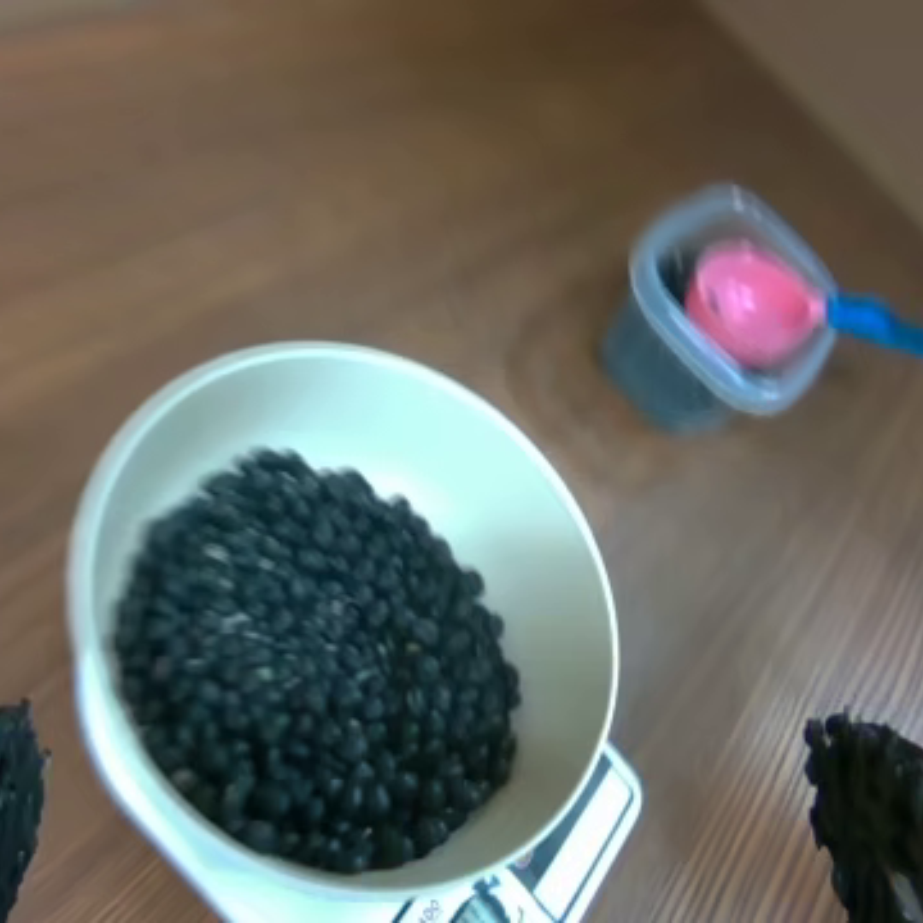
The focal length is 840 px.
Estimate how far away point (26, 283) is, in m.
0.355
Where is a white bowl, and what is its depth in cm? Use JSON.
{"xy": [337, 401], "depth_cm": 28.8}
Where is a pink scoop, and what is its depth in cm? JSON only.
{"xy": [755, 303], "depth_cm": 50.0}
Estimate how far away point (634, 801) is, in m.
0.356
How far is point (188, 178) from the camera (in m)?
0.423
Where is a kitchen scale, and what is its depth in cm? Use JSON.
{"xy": [583, 834], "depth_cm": 33.2}
